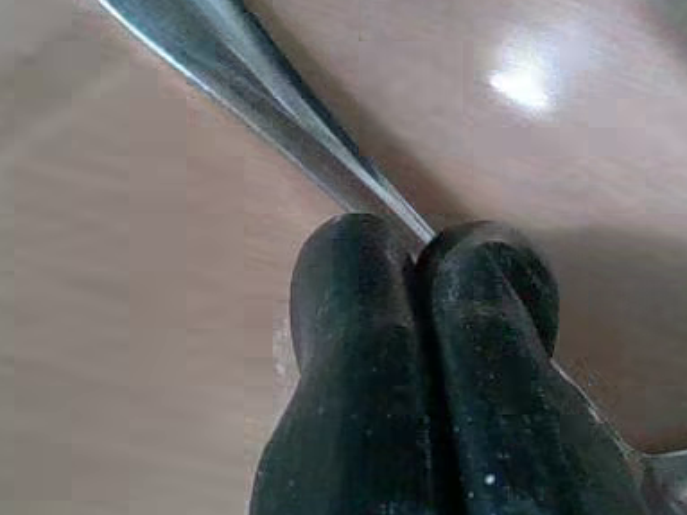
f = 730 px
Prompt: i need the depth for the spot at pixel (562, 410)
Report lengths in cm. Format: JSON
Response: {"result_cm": 6.2}

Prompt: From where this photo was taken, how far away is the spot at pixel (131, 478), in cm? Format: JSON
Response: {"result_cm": 10.0}

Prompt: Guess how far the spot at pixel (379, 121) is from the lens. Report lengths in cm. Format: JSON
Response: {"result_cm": 11.7}

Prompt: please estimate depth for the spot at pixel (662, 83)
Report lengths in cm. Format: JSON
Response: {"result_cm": 13.0}

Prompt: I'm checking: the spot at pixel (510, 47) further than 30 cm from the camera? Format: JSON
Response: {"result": false}

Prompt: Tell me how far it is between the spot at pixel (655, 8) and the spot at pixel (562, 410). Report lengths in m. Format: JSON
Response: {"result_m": 0.101}

